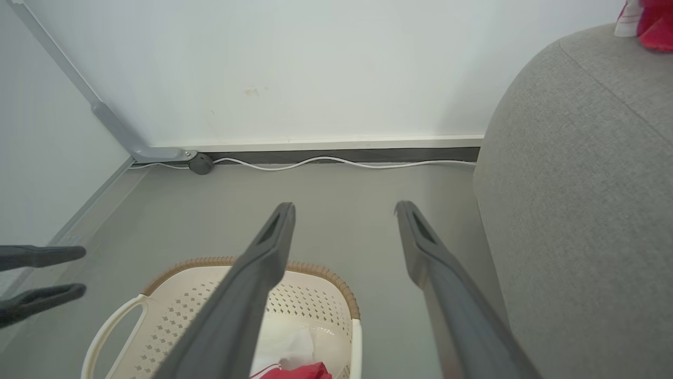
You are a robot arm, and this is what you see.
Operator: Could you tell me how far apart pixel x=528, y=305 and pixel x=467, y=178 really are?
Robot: 31.4 centimeters
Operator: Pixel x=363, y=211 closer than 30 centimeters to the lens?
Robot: No
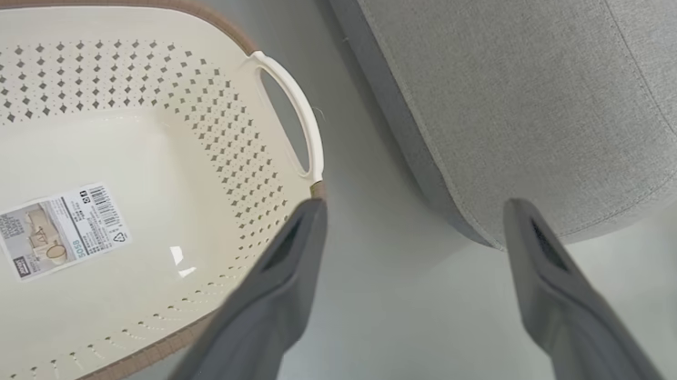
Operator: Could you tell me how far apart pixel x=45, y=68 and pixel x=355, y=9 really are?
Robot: 26.2 centimeters
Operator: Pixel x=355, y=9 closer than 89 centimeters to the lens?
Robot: Yes
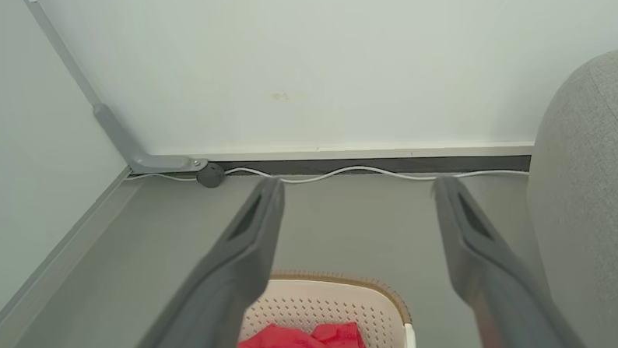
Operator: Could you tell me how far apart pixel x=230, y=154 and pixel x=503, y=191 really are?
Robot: 51.9 centimeters
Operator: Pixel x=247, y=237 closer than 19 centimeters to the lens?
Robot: Yes
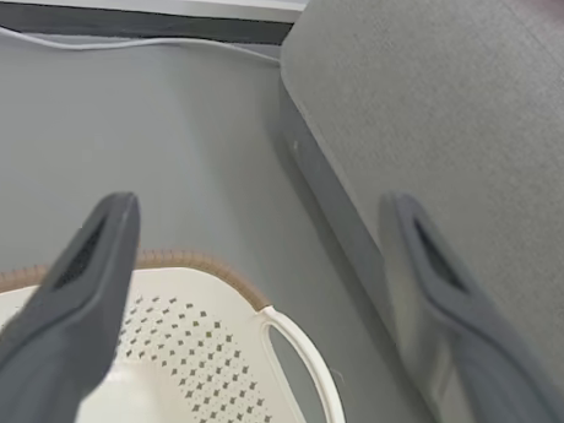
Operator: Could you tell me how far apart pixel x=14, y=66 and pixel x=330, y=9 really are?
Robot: 28.9 centimeters
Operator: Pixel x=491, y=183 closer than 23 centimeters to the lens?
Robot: No
